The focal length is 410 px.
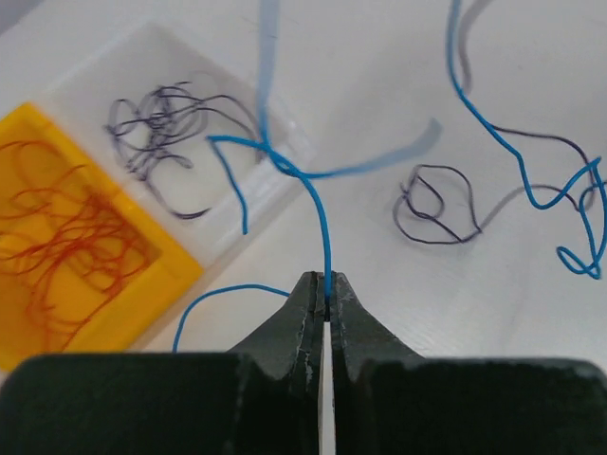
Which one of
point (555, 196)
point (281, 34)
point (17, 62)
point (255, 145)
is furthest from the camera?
point (17, 62)

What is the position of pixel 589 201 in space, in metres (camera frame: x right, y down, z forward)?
(0.218, -0.020, 0.295)

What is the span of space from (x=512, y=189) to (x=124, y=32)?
32.8 cm

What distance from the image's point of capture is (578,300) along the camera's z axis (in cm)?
26.7

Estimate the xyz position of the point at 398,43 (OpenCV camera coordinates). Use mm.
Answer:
(91, -178, 389)

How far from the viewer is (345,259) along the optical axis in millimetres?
307

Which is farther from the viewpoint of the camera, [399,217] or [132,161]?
[132,161]

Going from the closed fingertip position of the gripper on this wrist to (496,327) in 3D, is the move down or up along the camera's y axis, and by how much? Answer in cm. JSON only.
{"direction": "down", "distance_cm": 4.7}

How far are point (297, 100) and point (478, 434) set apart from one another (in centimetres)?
37.5

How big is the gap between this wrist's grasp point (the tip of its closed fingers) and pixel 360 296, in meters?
0.152

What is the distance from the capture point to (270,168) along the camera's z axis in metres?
0.301

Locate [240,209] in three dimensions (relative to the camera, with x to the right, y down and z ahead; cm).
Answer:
(-4.5, -1.2, 29.5)

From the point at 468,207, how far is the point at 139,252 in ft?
0.848

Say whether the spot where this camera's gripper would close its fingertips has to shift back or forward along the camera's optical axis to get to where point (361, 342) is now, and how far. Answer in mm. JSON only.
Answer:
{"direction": "back", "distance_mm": 67}

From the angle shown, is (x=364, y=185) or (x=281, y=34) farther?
(x=281, y=34)

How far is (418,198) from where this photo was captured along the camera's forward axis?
318mm

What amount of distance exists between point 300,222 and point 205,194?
8.5cm

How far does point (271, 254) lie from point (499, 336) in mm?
174

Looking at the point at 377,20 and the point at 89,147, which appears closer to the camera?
the point at 89,147

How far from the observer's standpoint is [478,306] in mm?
277

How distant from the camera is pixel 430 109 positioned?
13.81 inches

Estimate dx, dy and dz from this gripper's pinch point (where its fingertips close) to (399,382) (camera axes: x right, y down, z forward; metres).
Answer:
(0.000, -0.010, -0.118)

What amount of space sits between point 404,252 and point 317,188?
89 mm

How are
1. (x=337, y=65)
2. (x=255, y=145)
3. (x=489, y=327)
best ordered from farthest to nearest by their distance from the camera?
(x=337, y=65) > (x=255, y=145) > (x=489, y=327)

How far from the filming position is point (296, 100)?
0.379m

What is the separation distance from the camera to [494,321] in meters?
0.271

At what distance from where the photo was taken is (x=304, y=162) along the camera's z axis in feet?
1.144
